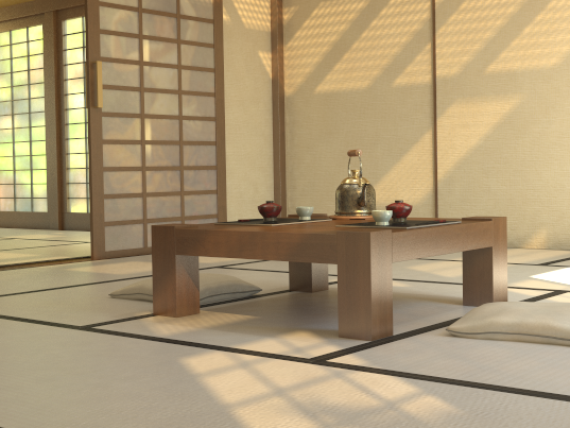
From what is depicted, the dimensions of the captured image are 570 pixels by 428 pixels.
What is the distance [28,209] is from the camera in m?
9.89

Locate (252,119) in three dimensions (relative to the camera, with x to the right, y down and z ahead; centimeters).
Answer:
(-26, -75, 748)

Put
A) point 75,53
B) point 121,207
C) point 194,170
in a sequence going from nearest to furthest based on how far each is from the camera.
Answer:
point 121,207 < point 194,170 < point 75,53

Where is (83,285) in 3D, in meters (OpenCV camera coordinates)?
(-1.01, 0.36, 4.66)

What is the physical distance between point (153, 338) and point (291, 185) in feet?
15.3

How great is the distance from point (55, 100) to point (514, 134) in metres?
4.89

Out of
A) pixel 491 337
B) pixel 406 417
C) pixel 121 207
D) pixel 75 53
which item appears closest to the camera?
pixel 406 417

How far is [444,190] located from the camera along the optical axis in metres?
6.86

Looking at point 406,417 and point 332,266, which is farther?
point 332,266

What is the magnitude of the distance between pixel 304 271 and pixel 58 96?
5871 millimetres

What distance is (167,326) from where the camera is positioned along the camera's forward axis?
3.37 m

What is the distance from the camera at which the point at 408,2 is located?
6.99 metres

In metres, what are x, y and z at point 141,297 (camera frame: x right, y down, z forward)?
(-0.62, 0.36, 4.05)

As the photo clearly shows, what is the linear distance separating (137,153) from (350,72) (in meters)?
1.92

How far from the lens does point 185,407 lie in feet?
7.24

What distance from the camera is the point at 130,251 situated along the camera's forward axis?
6.31 meters

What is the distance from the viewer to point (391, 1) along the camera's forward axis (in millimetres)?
7078

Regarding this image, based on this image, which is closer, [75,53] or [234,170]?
[234,170]

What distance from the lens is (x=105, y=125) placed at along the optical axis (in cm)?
613

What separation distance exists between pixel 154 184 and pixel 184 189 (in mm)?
300

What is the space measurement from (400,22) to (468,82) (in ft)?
2.42

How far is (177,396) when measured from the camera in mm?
2311
